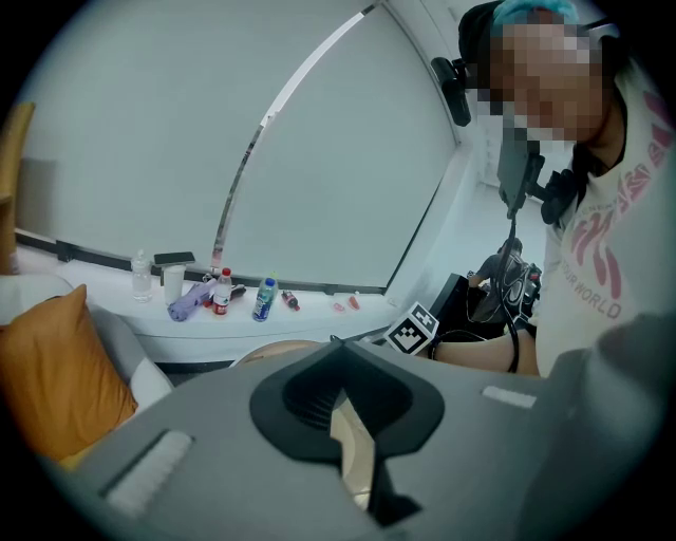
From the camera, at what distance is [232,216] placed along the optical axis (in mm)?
608

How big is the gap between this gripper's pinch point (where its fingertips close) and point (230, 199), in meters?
0.74

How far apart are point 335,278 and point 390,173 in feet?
2.96

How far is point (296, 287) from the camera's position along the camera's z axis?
110.5 centimetres

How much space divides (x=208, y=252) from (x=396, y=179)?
1.33 metres

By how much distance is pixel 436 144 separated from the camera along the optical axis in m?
1.25

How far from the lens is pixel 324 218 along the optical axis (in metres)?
0.92

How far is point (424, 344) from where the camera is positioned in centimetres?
24.4

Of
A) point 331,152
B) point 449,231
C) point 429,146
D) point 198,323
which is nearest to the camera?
point 198,323

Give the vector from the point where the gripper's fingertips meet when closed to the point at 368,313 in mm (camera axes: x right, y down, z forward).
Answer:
(237, 357, 1229)

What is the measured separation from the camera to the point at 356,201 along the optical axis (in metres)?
1.00

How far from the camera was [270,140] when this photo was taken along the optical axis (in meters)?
0.55

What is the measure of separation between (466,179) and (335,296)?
2.16m

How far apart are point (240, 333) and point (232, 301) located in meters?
0.16

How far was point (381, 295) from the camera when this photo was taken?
1.95m

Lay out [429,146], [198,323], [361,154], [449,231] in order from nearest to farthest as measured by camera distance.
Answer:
[198,323] → [361,154] → [429,146] → [449,231]

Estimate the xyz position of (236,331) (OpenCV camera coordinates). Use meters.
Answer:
(-0.464, 0.292, 0.611)

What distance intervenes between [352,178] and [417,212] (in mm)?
1027

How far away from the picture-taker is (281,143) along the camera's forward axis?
0.58m

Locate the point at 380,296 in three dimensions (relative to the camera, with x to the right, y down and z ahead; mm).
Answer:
(499, 370, 1891)

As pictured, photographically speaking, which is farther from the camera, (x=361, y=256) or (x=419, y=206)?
(x=419, y=206)

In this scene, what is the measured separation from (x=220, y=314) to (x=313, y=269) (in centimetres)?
61.2

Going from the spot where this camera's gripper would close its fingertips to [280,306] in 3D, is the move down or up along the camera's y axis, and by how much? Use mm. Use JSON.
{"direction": "down", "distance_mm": 177}

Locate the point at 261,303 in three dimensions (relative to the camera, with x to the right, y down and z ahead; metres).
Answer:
(-0.343, 0.165, 0.646)

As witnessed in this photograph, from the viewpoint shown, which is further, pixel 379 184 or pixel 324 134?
pixel 379 184

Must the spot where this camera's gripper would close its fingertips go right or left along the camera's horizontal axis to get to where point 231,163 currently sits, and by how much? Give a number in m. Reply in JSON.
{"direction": "left", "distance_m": 0.446}

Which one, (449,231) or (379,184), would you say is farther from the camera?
(449,231)
